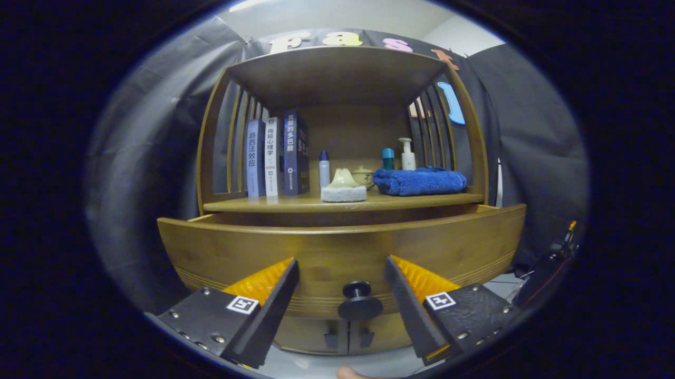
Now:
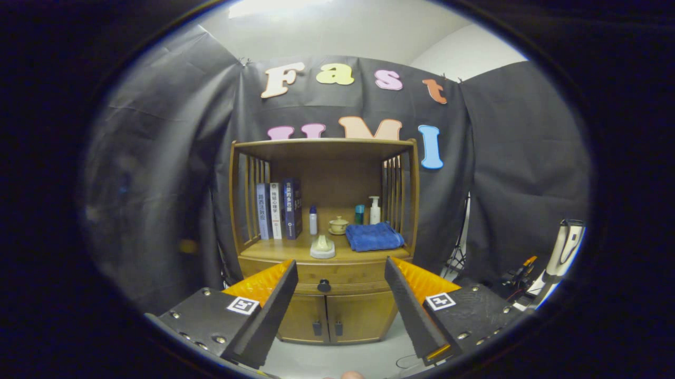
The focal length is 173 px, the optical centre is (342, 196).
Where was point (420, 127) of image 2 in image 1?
[439, 84]
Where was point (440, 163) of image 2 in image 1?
[465, 120]
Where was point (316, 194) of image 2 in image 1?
[327, 145]
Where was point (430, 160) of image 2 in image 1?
[455, 115]
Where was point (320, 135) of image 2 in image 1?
hidden
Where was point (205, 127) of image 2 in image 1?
[201, 85]
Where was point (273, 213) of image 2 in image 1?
[268, 157]
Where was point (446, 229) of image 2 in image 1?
hidden
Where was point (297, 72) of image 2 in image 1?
[302, 39]
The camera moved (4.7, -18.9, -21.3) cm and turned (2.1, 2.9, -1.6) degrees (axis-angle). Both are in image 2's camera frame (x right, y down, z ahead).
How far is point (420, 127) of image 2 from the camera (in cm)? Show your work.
Match in image 1: (439, 84)
Lens distortion: too large to triangulate
Estimated depth ≈ 89.7 cm
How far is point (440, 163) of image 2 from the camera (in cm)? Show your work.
Match in image 1: (465, 120)
Lens distortion: too large to triangulate
Estimated depth ≈ 90.8 cm
